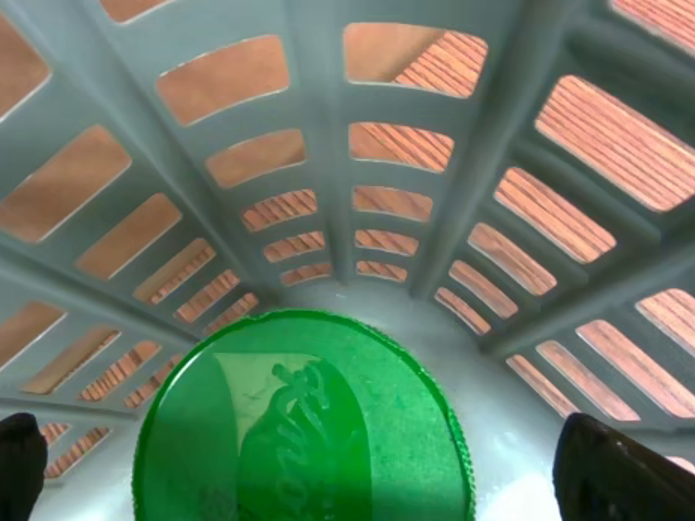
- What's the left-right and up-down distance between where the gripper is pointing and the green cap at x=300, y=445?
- Right: 0.2 inches, down: 0.0 inches
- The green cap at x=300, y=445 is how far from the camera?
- 3.8 inches
